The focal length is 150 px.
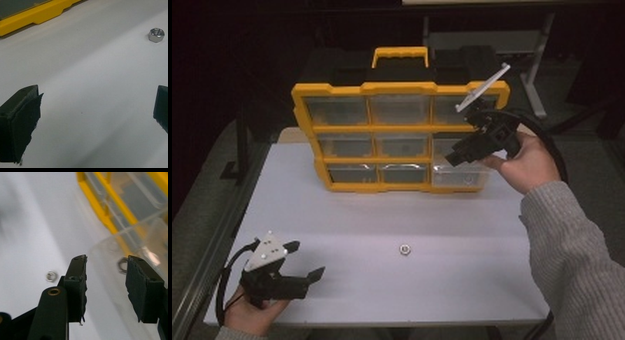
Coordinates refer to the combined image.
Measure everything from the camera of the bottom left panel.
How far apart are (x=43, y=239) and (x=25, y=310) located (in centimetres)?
16.4

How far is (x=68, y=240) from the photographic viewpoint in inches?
14.36

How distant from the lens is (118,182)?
0.752ft

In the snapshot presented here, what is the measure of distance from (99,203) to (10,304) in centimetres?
29.7

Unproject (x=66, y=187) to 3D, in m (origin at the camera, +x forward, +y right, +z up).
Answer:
(0.421, -0.049, 0.188)

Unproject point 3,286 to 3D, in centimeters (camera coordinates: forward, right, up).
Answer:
(34.2, -17.7, -6.7)

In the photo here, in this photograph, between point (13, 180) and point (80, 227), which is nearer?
point (80, 227)

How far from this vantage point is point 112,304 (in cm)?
30.5

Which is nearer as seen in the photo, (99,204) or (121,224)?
(121,224)

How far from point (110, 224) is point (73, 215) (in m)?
0.103

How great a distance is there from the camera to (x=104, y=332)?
0.951 ft

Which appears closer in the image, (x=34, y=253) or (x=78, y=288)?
(x=78, y=288)

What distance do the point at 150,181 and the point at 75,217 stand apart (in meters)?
0.245

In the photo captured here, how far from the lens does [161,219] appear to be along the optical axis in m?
0.161

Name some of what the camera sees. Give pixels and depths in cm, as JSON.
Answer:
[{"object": "nut", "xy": [51, 276], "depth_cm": 33.8}]

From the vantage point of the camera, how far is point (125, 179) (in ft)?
0.691

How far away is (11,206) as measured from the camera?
1.369 ft

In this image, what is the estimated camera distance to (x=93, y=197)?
0.369 metres
